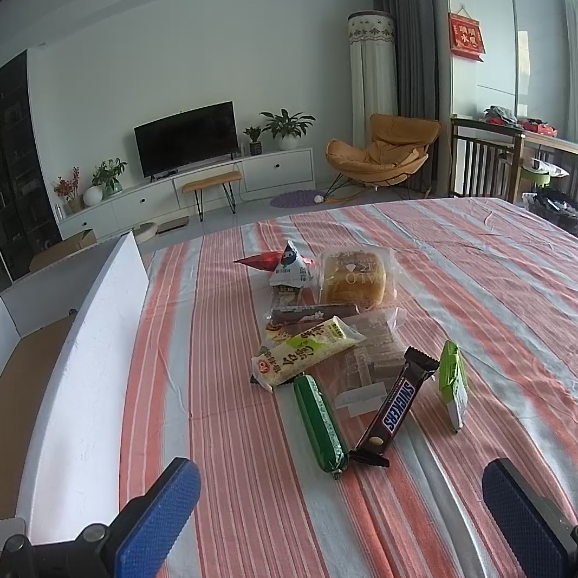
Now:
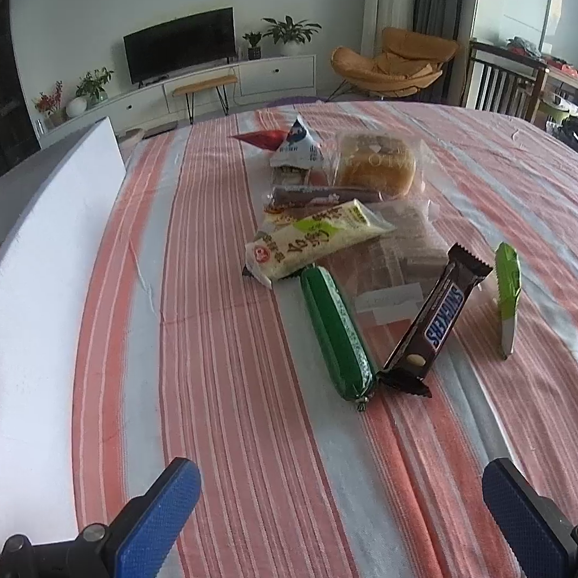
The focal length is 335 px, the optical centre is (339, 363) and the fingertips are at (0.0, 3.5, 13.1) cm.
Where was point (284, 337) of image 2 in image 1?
[283, 430]
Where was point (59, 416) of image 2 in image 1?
[111, 481]
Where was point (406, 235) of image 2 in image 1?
[374, 343]
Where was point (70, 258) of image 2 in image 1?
[112, 361]
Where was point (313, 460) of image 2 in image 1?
[303, 515]
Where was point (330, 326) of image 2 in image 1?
[314, 420]
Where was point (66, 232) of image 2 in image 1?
[109, 341]
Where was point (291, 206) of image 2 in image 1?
[286, 324]
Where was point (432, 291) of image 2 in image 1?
[392, 387]
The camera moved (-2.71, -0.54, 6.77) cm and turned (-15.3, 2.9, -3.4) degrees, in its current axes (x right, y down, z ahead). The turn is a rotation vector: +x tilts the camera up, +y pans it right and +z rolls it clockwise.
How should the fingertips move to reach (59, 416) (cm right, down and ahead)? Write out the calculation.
In image 1: (111, 481)
Lens distortion: too large to triangulate
Depth ≈ 15.0 cm
Right of the camera ≈ -17.3 cm
Down from the camera ≈ 3.3 cm
From the fingertips = (right, down, depth) − fingertips = (-17.3, 3.3, 15.0) − (0.0, 3.5, 13.1) = (-17.3, -0.2, 1.9) cm
Would the fingertips close on that exact spot? no
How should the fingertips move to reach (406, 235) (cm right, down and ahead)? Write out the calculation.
In image 1: (374, 343)
Lens distortion: too large to triangulate
Depth ≈ 22.2 cm
Right of the camera ≈ 4.7 cm
Down from the camera ≈ -9.1 cm
From the fingertips = (right, down, depth) − fingertips = (4.7, -9.1, 22.2) − (0.0, 3.5, 13.1) = (4.7, -12.6, 9.1) cm
Would the fingertips close on that exact spot? no
